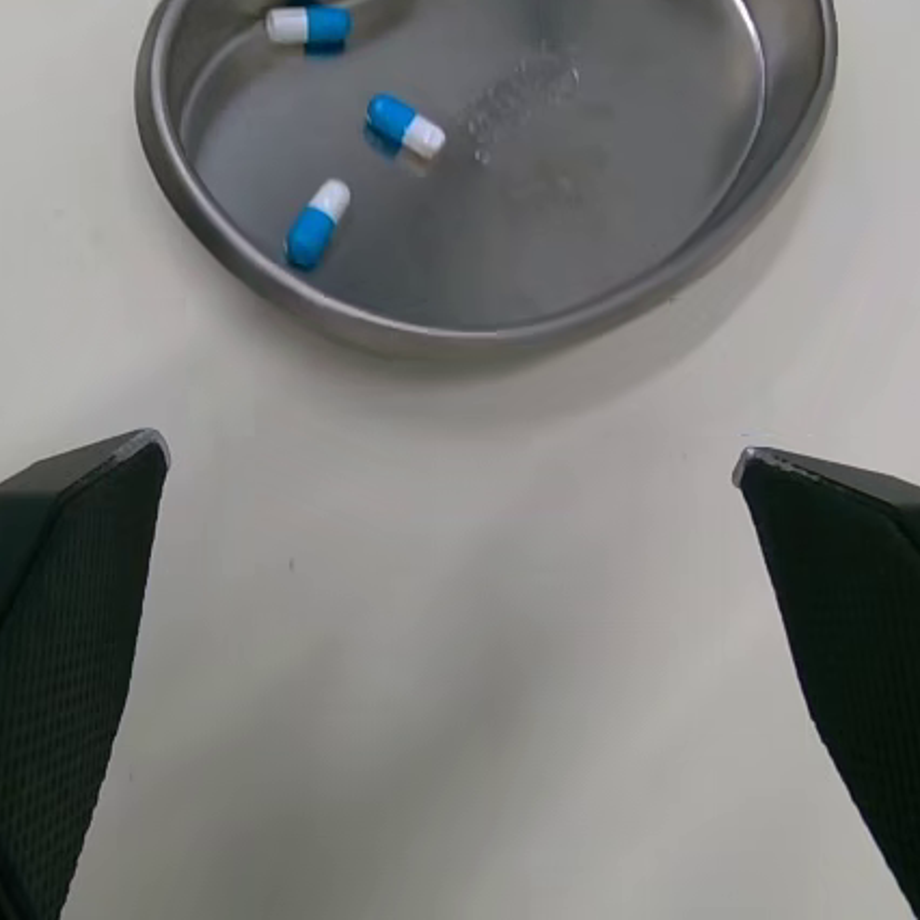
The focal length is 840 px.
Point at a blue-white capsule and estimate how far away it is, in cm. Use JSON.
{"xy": [314, 24], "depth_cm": 19.2}
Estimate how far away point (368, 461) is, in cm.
16.8
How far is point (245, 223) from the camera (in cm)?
17.7
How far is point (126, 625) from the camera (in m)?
0.087
